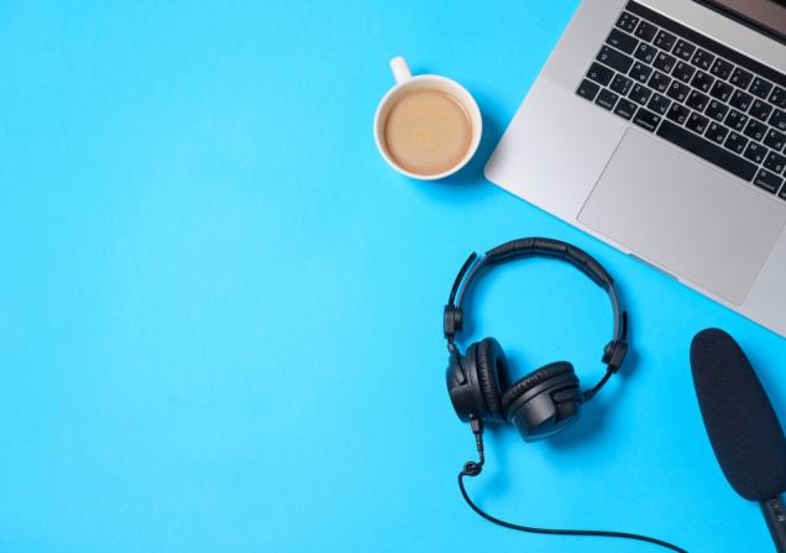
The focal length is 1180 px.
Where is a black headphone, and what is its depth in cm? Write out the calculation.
Position in the image: (491, 366)
Endpoints: (506, 421), (555, 240)
Span in the image = √((555 - 506)² + (421 - 240)²) = 188 px
Physical span ≈ 15.6 cm
Distance from the camera = focal length · physical span / span in the image = 1180 · 15.6 / 188 = 97.9 cm
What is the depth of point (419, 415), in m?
1.069
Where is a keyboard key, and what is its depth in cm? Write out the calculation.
Position in the image: (706, 150)
Endpoints: (660, 126), (754, 173)
Span in the image = √((754 - 660)² + (173 - 126)²) = 105 px
Physical span ≈ 9.2 cm
Distance from the camera = focal length · physical span / span in the image = 1180 · 9.2 / 105 = 103.4 cm
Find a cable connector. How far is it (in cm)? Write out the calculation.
Position in the image: (480, 449)
Endpoints: (473, 475), (478, 418)
Span in the image = √((478 - 473)² + (475 - 418)²) = 57 px
Physical span ≈ 4.9 cm
Distance from the camera = focal length · physical span / span in the image = 1180 · 4.9 / 57 = 101.4 cm
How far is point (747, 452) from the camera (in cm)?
97.5
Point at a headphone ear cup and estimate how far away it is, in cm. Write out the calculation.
Position in the image: (492, 376)
Endpoints: (488, 338), (496, 421)
Span in the image = √((496 - 488)² + (421 - 338)²) = 83 px
Physical span ≈ 6.9 cm
Distance from the camera = focal length · physical span / span in the image = 1180 · 6.9 / 83 = 98.1 cm
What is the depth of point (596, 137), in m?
1.046
